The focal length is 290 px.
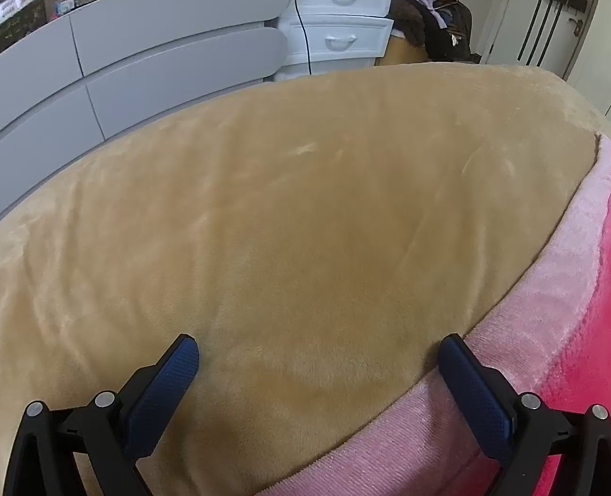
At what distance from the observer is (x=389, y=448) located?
0.234 ft

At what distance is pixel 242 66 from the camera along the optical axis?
71.1 cm

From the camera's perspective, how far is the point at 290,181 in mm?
145

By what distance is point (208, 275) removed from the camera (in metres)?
0.112

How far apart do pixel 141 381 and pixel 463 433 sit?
0.340 ft

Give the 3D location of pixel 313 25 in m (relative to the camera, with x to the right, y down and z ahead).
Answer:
(0.017, -0.759, 0.785)

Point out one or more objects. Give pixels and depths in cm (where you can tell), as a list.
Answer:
- towel (602,317)
- tan plush blanket (294,223): 12.9 cm

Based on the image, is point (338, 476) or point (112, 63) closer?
point (338, 476)

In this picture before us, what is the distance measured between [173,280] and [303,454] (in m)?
0.082

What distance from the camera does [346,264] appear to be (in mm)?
117

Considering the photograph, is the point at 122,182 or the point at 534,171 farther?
the point at 534,171

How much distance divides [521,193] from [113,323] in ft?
0.793

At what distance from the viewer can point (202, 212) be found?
132 millimetres

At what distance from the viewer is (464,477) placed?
61 mm

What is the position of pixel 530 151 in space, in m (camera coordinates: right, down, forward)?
(0.206, -0.092, 0.201)

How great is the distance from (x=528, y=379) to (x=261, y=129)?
195 mm

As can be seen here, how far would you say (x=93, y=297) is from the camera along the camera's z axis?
10.4 centimetres

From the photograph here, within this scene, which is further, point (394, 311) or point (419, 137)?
point (419, 137)
